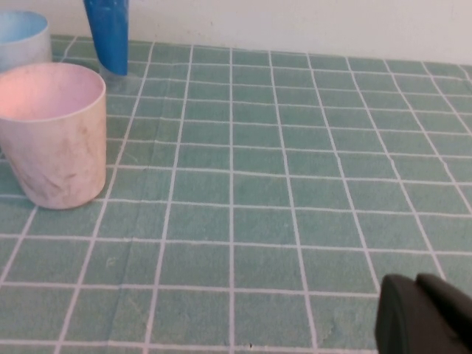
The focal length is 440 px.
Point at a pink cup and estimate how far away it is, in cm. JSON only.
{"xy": [53, 133], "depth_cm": 27.2}
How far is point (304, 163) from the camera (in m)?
0.379
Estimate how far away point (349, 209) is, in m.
0.340
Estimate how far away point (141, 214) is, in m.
0.318
